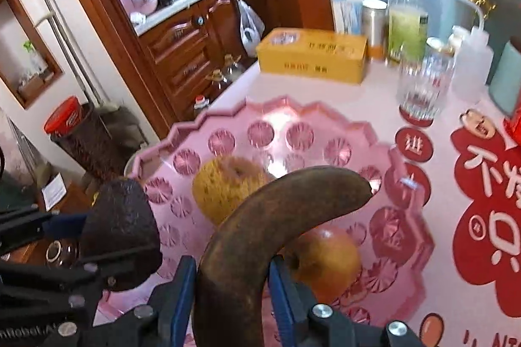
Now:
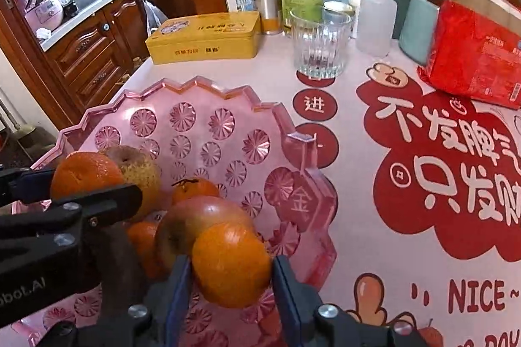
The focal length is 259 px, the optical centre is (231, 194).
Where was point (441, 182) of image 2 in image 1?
[509, 240]
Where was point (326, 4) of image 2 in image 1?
[429, 41]
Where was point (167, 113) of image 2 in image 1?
[285, 130]
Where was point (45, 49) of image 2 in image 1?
[139, 33]
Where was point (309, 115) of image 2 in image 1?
[408, 155]
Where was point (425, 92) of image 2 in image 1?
[508, 147]
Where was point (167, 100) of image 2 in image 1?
[287, 117]
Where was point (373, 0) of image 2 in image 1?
[472, 46]
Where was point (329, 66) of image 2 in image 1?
[430, 107]
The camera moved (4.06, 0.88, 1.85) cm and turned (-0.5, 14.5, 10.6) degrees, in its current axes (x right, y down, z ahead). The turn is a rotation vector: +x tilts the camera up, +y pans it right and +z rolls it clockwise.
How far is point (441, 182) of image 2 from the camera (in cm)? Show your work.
In image 1: (509, 240)
Lens distortion: too large to triangulate
Depth by eye ≈ 21.1 cm
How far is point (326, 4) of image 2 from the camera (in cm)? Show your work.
In image 1: (429, 41)
Lens distortion: too large to triangulate
Depth by eye ≈ 33.1 cm
